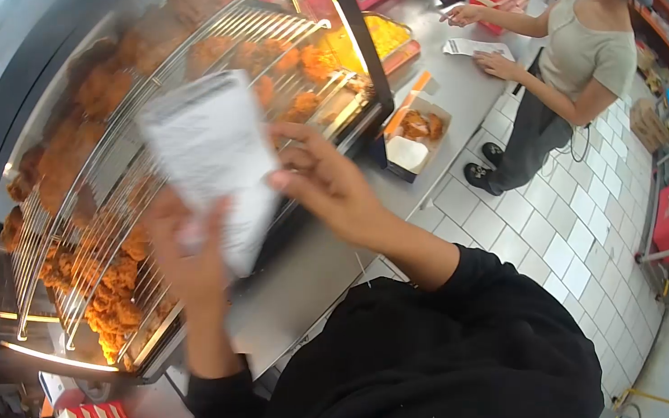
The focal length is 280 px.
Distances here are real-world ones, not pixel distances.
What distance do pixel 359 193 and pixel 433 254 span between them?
0.356 ft

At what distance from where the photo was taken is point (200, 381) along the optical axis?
295 millimetres

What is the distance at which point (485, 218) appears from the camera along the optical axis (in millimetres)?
1344

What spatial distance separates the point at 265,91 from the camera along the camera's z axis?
0.518 m

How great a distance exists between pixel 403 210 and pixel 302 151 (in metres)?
0.426

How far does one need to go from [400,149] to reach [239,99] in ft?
1.503

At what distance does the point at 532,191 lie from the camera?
4.365ft

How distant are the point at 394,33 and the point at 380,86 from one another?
35.7 cm

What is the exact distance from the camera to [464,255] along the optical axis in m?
0.314

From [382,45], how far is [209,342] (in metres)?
0.810

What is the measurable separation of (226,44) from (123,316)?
566 mm

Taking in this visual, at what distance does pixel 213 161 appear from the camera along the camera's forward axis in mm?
191

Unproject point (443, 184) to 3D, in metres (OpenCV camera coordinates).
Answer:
(0.586, -0.131, 1.416)

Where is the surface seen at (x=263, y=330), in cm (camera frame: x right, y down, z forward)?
(-17.8, 31.0, 64.8)

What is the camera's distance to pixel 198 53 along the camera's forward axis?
403 millimetres

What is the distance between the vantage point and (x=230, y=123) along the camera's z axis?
178mm

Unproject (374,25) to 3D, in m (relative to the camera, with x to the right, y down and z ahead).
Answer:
(0.134, -0.559, 0.710)

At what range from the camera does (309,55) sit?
1.660 feet
